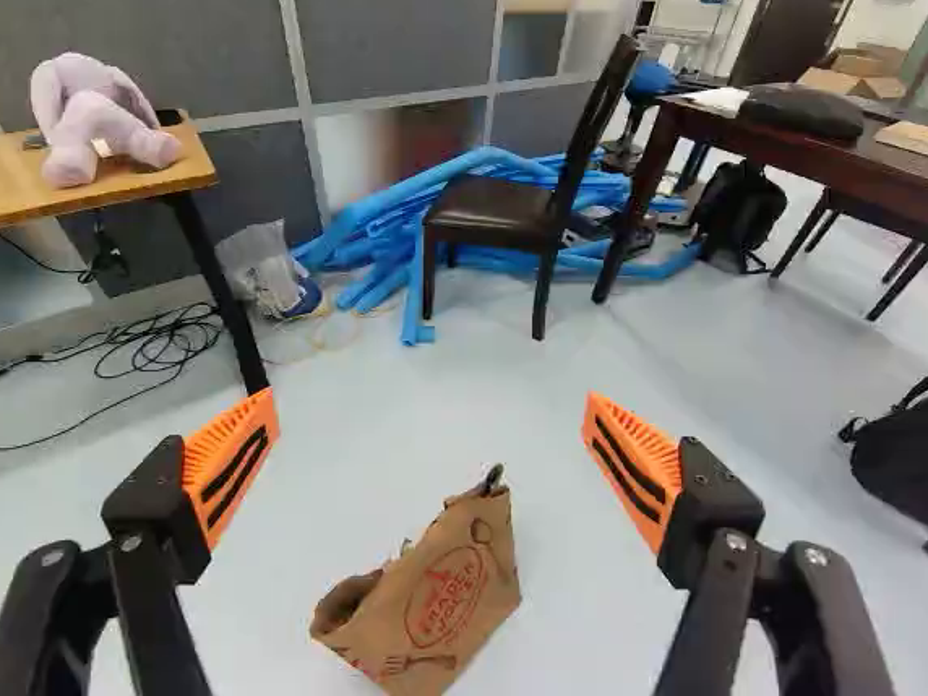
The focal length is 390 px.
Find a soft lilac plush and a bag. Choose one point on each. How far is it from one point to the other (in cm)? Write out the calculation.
Soft lilac plush: pixel (101, 119), depth ~ 73.9 cm
Bag: pixel (440, 609), depth ~ 69.3 cm
Difference in the image plane ~ 112.2 cm
Depth difference = 73.9 - 69.3 = 4.6 cm
Distance = sqrt(difference in the image plane**2 + depth difference**2) = sqrt(112.2**2 + 4.6**2) = 112.3 cm
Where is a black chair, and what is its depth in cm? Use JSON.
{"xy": [495, 211], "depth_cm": 127.5}
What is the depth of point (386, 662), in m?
0.612
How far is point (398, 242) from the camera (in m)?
1.648
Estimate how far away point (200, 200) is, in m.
1.324
